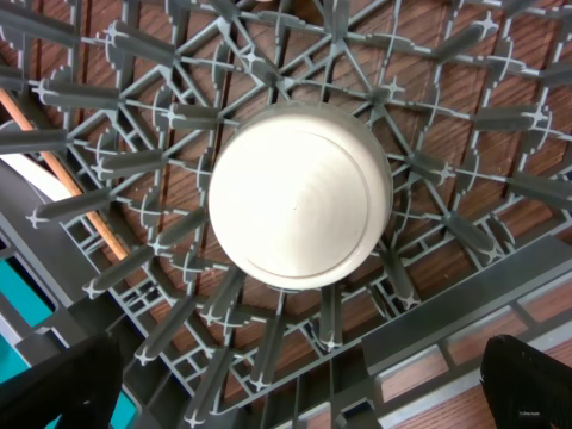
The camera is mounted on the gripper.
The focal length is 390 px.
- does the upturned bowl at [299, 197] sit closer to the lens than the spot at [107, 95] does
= yep
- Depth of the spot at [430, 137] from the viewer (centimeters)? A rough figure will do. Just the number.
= 28
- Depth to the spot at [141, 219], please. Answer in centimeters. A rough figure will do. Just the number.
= 29
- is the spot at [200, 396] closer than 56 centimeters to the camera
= yep
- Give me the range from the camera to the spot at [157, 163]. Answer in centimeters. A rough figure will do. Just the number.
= 28
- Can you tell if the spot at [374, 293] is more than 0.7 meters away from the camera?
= nope
